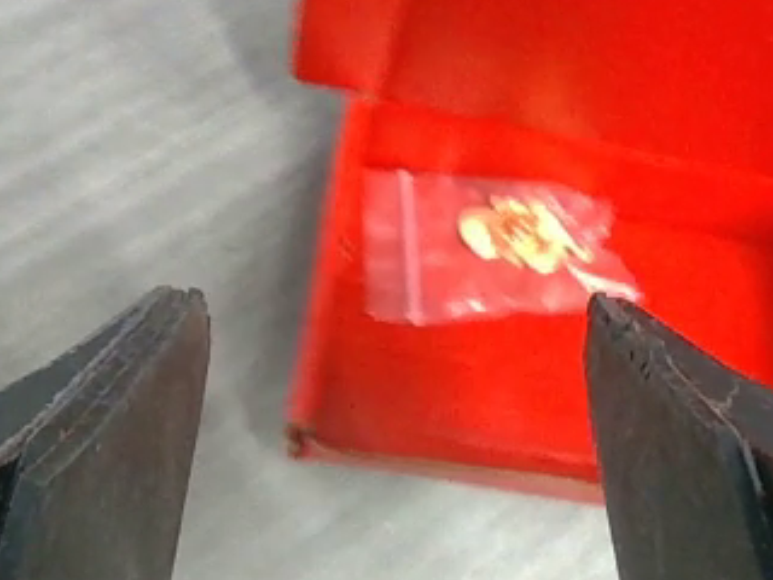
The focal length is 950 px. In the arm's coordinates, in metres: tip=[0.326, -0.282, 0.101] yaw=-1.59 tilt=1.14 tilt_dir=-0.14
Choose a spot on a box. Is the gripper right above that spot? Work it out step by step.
Box: pixel (711, 3)
Where the gripper would land: (320, 352)
Offset right in the image ~ 0.061 m
Offset up in the image ~ 0.060 m
Image right, in the arm's axes = (cos(yaw), sin(yaw)) = (cos(-1.59), sin(-1.59)) = (-0.019, -1.000)
Image up, in the arm's axes = (-sin(yaw), cos(yaw)) = (1.000, -0.019)
Move = offset right * image right + offset up * image up = 0.061 * (-0.019, -1.000) + 0.060 * (1.000, -0.019) = (0.059, -0.062) m
New position = tip + move = (0.326, -0.282) + (0.059, -0.062) = (0.385, -0.344) m
Length of the move = sqrt(0.059**2 + (-0.062)**2) = 0.086 m
Lined up (within 0.02 m)? 0.086 >= 0.02, so no
